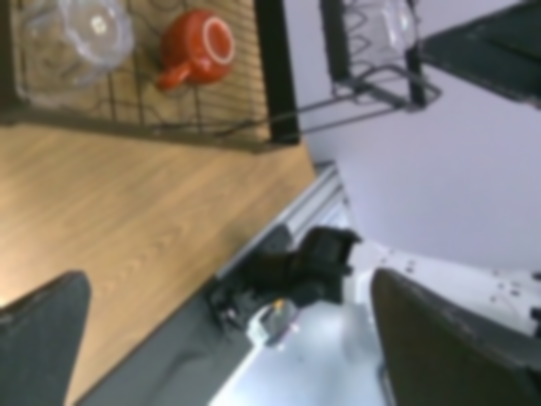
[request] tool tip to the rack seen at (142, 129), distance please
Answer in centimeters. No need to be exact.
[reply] 36 centimetres.
